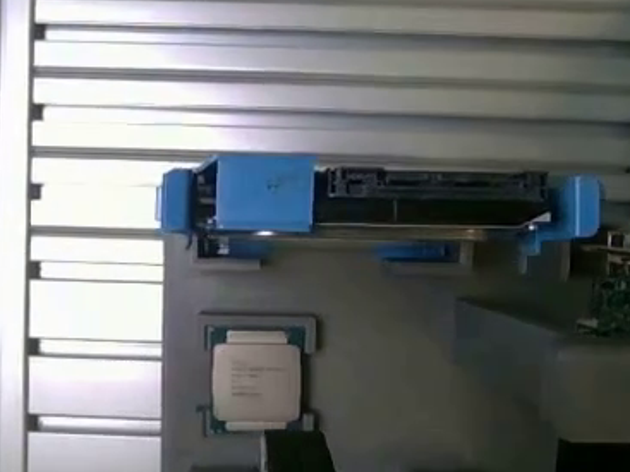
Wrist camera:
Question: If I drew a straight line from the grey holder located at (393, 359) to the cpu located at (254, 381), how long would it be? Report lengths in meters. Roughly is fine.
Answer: 0.07 m

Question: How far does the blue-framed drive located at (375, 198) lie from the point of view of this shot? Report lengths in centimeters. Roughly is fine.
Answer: 18 cm

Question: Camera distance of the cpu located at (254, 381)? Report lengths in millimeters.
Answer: 323 mm

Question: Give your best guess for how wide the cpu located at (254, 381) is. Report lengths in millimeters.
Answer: 43 mm

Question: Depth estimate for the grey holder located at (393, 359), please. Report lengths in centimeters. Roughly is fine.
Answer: 33 cm

